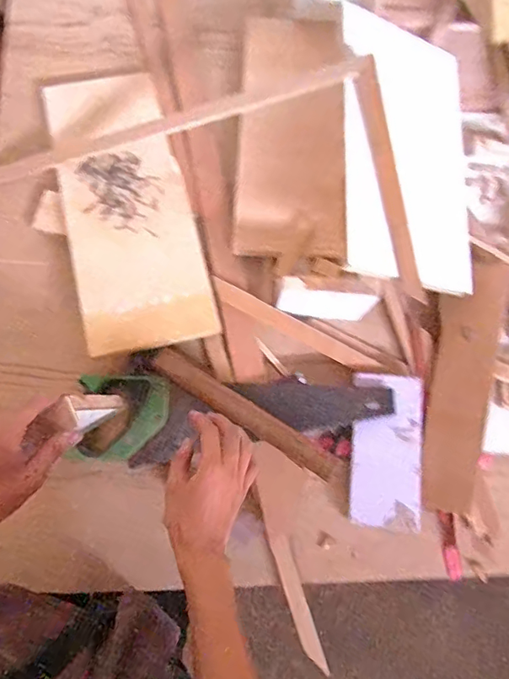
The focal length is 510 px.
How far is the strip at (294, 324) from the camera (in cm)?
71.9
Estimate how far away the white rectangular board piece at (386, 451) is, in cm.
68.5
